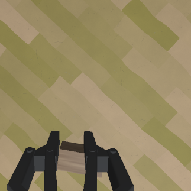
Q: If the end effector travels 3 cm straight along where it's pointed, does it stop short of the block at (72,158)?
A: yes
